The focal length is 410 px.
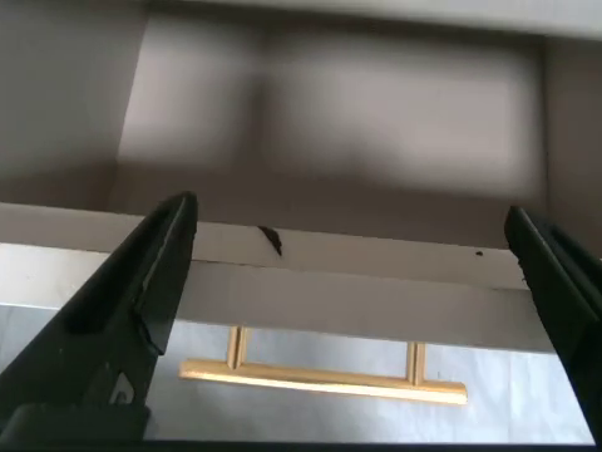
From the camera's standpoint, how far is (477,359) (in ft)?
2.080

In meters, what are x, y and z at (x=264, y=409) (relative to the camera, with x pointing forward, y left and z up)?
(0.631, 0.056, -0.282)

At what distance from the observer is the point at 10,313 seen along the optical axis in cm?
63.8

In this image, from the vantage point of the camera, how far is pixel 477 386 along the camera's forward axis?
631 millimetres

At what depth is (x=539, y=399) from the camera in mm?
623

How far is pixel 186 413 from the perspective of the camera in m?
0.634

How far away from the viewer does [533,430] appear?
622mm

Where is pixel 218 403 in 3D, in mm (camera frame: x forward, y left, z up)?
(633, 124, -271)

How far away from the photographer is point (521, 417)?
2.052 ft

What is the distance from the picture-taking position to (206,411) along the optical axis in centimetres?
63.4

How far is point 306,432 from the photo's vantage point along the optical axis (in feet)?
2.061
